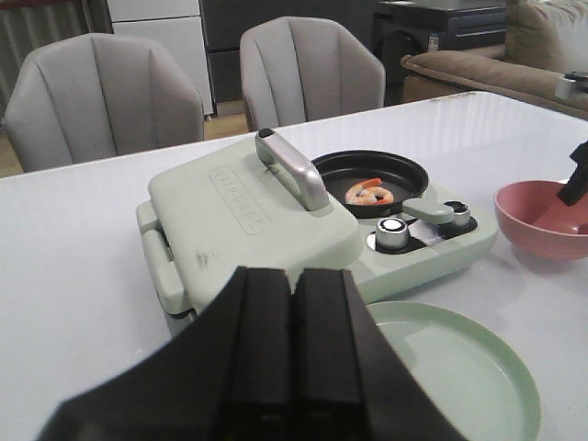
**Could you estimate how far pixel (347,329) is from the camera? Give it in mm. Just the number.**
89

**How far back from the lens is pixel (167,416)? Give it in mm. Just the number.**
60

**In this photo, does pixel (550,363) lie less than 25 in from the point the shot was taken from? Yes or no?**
Yes

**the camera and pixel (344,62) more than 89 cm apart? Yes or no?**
Yes

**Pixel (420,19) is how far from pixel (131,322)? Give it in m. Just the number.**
2.113

